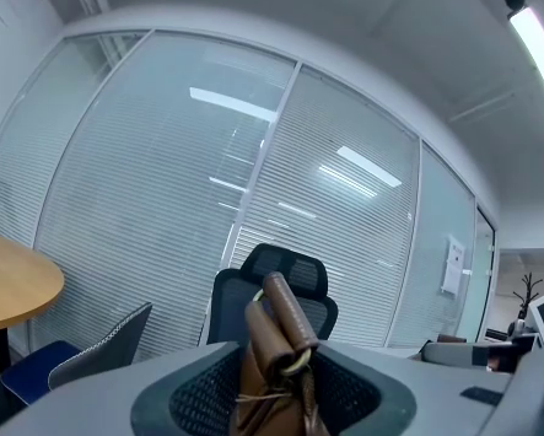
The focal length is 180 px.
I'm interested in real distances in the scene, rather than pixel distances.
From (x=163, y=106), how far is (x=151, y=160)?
324 millimetres

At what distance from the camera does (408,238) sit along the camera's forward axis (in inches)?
42.23

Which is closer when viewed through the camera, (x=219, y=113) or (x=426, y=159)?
(x=219, y=113)

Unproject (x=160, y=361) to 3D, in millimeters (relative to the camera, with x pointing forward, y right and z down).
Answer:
(63, -53, 65)

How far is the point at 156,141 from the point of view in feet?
2.694

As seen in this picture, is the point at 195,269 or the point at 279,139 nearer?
the point at 195,269

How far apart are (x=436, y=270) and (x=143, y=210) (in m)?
1.939

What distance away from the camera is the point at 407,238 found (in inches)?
42.13

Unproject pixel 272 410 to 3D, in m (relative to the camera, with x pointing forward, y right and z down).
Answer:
(0.067, 0.000, 0.103)

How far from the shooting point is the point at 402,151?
120.0 centimetres

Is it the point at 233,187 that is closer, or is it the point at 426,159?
the point at 233,187

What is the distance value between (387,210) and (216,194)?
0.997 m

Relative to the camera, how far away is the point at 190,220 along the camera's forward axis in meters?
0.798

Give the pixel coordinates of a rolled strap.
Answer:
(285, 307)

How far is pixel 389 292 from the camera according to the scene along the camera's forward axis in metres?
0.973

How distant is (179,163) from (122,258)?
510 millimetres

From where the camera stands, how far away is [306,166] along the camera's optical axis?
3.185ft

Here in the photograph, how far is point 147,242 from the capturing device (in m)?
0.735
